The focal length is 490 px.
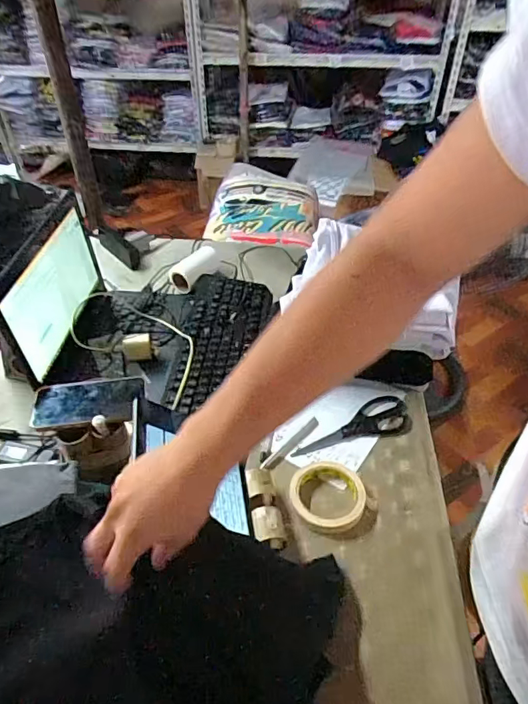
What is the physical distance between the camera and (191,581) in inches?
21.66

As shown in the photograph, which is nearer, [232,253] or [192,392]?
[192,392]

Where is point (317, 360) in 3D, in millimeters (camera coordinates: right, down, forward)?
(39, 6, 357)

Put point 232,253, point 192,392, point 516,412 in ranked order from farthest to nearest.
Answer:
1. point 516,412
2. point 232,253
3. point 192,392

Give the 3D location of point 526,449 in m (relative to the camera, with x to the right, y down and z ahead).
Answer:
(0.247, 0.092, 0.468)

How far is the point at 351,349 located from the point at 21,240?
93.0cm

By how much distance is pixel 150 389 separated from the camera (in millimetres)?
821

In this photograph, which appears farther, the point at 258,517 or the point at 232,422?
the point at 258,517

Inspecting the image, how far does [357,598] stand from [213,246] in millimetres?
794

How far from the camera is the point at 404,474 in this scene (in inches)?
27.60

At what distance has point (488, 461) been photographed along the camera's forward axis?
1704 millimetres

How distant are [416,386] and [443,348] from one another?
88mm

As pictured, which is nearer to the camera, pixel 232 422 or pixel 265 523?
pixel 232 422

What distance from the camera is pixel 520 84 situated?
24.8cm

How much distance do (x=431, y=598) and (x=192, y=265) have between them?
76.2 centimetres

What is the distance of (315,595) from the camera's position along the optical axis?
1.836 feet

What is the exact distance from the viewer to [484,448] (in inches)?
69.16

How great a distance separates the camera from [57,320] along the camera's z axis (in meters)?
0.957

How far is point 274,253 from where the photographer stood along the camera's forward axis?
1131mm

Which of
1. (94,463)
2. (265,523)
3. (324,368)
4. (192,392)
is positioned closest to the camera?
(324,368)

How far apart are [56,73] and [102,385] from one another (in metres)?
0.686

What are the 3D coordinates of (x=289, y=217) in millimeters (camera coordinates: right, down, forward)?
(73, -393, 1458)

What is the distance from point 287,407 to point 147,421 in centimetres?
27.4
